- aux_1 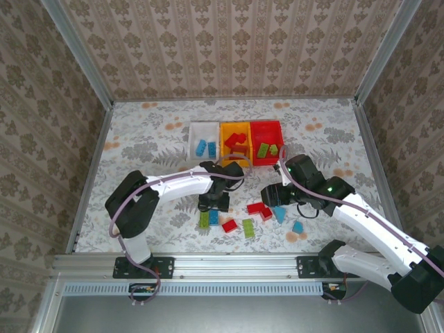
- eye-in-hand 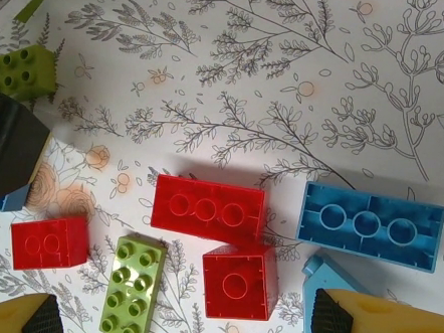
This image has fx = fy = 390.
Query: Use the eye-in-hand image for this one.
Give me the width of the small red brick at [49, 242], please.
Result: 1.3 in.
